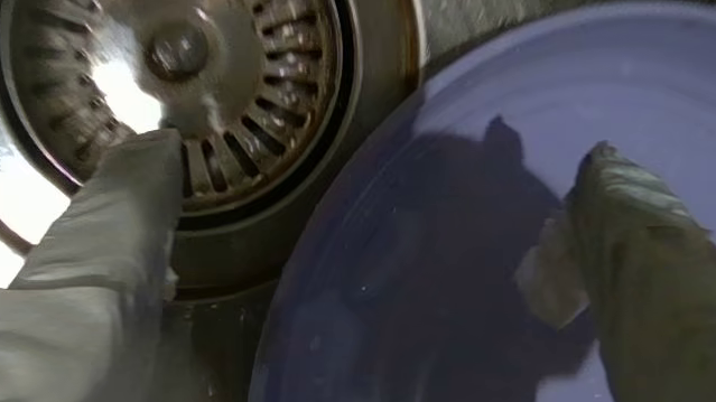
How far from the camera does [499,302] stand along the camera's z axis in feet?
0.646

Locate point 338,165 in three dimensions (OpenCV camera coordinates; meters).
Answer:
(-0.005, -0.009, 0.184)

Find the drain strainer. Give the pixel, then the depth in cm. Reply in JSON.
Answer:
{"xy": [171, 37], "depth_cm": 17.9}

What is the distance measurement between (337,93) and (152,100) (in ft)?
0.152

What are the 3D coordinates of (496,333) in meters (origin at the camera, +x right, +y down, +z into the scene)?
(0.037, 0.036, 0.197)

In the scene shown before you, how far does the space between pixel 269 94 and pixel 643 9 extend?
9.9cm

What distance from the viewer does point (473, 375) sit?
0.195 m

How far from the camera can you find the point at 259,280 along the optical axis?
181mm

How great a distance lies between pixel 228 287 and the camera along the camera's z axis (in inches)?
7.04

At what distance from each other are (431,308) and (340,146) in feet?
0.160

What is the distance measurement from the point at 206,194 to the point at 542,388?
106mm

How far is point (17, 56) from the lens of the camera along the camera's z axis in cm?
16.2

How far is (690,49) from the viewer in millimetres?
201

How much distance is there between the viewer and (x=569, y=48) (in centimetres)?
19.1

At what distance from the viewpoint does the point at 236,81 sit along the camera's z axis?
183mm
